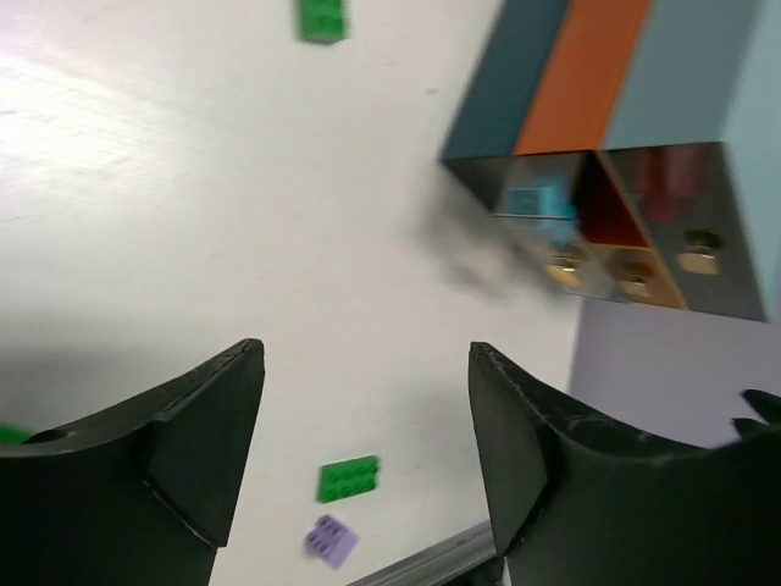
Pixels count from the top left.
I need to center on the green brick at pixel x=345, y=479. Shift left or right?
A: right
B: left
B
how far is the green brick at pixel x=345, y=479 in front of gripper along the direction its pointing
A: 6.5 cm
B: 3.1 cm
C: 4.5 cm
A
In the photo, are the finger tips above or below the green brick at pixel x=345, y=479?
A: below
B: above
B
